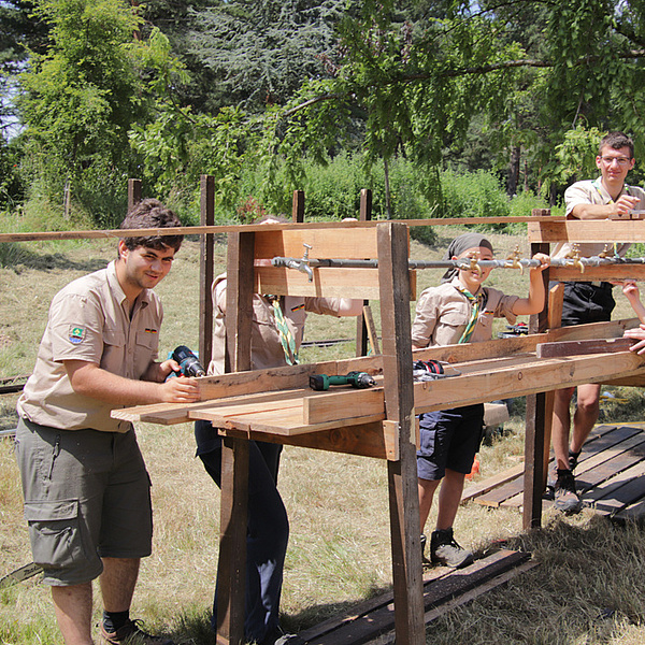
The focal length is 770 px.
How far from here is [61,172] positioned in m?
15.7

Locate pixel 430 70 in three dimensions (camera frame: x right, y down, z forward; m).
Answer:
(1.27, -2.96, 9.09)

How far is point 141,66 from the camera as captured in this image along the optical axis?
58.3ft

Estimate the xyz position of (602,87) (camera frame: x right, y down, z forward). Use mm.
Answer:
(2768, -2322, 7660)

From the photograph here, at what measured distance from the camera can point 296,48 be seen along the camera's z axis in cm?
2653

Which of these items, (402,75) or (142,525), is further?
(402,75)

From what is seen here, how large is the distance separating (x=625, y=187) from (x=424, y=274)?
11.3 metres

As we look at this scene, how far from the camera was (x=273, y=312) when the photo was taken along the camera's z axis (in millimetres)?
3381

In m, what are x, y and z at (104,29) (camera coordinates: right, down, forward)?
(-4.52, -6.08, 16.08)

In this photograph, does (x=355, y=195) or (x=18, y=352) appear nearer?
(x=18, y=352)

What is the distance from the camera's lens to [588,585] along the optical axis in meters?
4.03

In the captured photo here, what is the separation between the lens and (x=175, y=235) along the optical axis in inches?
115

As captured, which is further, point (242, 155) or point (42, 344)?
point (242, 155)

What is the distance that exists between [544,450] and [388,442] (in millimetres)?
2545

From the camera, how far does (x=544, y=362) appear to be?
3568mm

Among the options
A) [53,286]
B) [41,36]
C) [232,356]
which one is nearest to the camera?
[232,356]

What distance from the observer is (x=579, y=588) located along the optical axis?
4.00 metres

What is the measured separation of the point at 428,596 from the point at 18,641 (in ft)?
6.20

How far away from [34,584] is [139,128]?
22.4 ft

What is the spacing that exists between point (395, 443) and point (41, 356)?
138cm

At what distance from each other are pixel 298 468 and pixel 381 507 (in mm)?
934

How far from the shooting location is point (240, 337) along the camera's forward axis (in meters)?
3.13

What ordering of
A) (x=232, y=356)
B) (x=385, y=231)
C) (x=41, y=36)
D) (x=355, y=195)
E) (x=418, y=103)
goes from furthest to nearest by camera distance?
(x=41, y=36), (x=355, y=195), (x=418, y=103), (x=232, y=356), (x=385, y=231)
